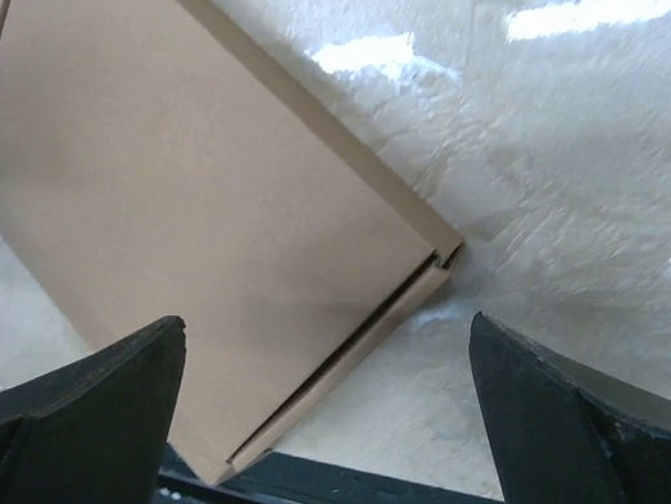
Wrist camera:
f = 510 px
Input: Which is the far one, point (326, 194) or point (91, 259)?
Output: Point (91, 259).
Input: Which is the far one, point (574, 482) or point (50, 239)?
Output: Point (50, 239).
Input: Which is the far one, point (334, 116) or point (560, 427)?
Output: Point (334, 116).
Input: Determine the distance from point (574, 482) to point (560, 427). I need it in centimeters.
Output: 0.9 cm.
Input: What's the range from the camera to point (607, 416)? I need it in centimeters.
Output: 7.5 cm.
